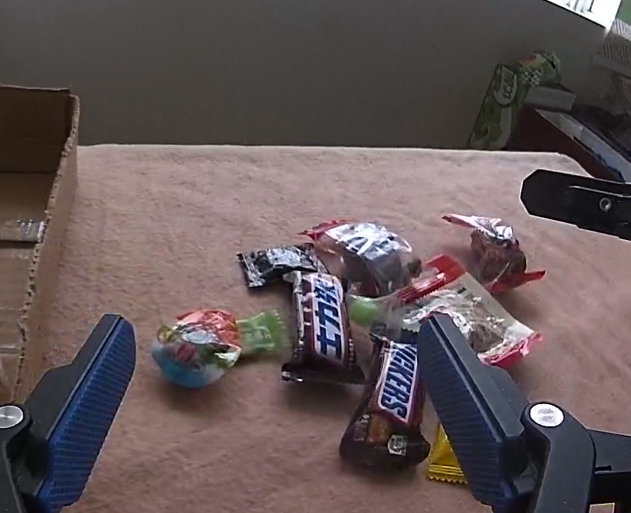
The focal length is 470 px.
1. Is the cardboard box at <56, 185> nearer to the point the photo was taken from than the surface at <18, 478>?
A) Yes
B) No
B)
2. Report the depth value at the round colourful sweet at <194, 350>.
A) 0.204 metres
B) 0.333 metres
A)
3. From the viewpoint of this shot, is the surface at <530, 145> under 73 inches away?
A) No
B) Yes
B)
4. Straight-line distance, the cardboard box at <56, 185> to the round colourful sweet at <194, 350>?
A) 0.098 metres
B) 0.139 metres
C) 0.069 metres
A)
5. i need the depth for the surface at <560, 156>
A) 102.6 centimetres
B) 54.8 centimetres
B)
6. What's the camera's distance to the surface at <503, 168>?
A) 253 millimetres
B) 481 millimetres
B)
